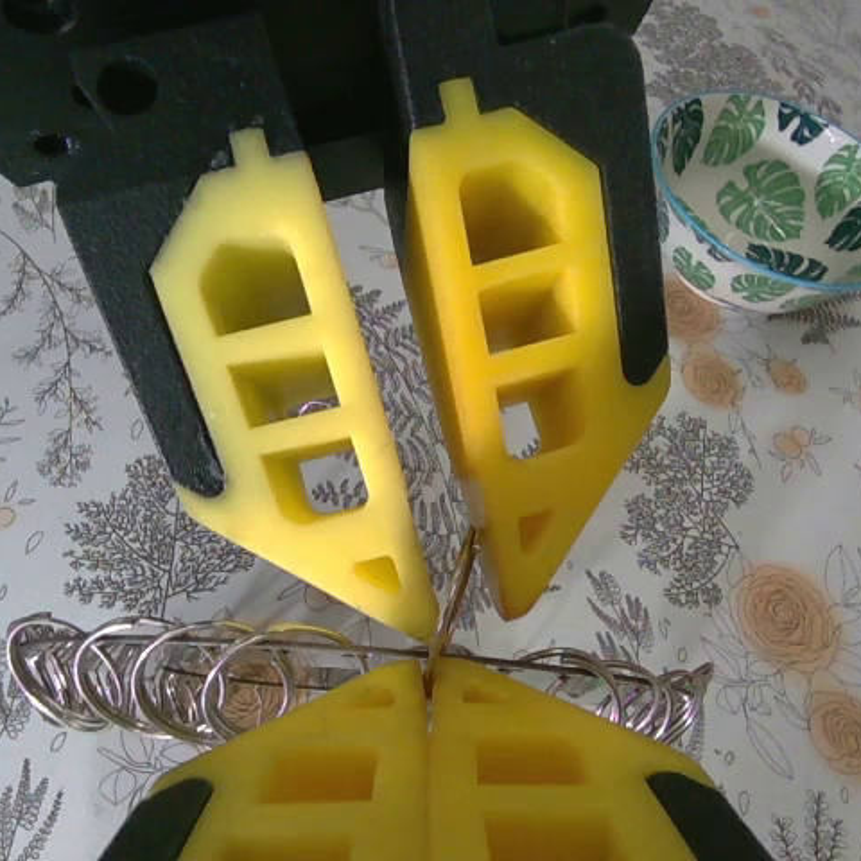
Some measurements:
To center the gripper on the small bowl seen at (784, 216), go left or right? Right.
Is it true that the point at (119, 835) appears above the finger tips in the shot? No.
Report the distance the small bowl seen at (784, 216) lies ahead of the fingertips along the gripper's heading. ~0.29 meters.
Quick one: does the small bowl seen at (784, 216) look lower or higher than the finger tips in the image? Higher.
